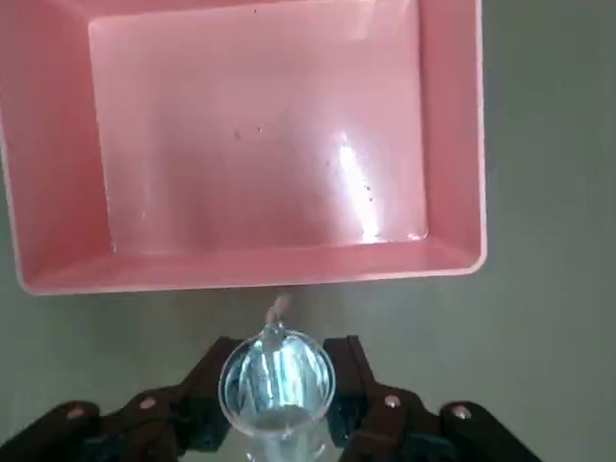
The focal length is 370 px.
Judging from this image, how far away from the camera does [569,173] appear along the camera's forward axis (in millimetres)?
337

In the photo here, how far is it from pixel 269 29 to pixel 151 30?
0.107m

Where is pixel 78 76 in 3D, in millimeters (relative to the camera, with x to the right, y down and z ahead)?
(-202, -138, 321)

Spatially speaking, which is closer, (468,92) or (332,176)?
(468,92)

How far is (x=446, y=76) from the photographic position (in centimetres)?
28.1

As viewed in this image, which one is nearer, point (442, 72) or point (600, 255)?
point (442, 72)

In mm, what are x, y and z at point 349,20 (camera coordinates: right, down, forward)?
(34, -190, 327)

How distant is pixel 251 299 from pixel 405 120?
0.219 meters

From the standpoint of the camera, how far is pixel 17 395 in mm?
375

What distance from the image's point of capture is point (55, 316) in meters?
0.365

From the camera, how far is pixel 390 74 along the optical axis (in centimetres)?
33.0

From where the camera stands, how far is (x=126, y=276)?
281 mm

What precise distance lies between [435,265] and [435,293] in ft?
0.346

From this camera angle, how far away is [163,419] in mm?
95

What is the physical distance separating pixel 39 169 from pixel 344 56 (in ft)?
0.860

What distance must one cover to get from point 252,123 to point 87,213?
16.5cm

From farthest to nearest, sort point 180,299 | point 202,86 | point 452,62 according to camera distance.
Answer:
point 180,299 > point 202,86 > point 452,62

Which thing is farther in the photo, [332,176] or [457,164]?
[332,176]

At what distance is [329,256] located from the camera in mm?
310

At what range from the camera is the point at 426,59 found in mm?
318

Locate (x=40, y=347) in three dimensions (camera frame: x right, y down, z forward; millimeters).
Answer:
(-270, 113, 369)

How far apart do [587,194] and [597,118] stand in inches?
2.68

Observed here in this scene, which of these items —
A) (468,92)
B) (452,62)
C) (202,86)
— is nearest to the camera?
(468,92)
